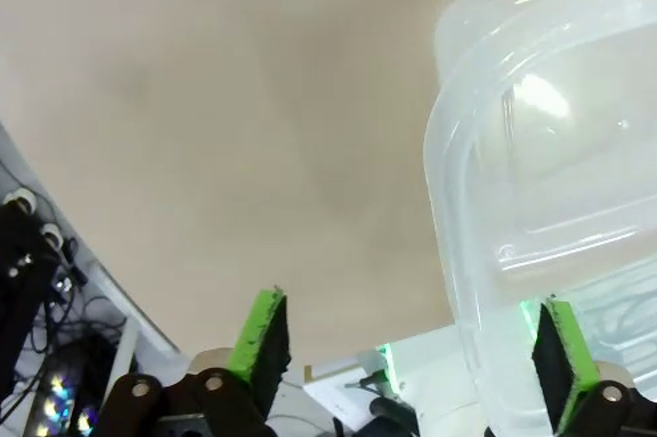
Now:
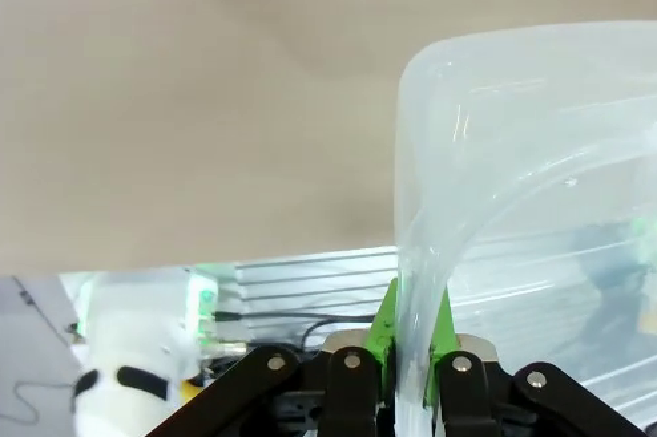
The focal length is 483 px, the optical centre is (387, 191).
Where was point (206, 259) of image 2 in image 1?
[613, 263]
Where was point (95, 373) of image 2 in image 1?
out of view
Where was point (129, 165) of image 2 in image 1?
[541, 164]
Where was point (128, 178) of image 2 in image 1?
[537, 183]
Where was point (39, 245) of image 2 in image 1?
[380, 307]
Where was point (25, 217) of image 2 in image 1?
[362, 276]
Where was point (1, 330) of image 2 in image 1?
hidden
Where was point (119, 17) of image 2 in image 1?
out of view
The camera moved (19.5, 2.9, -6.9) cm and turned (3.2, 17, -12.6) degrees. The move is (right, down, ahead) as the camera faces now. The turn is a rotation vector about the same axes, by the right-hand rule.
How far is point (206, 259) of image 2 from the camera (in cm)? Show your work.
Same point in image 1: (613, 263)
Lens distortion: too large to triangulate
Depth ≈ 38.6 cm
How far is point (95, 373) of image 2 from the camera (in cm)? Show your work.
Same point in image 1: out of view, so can't triangulate
Depth ≈ 39.1 cm
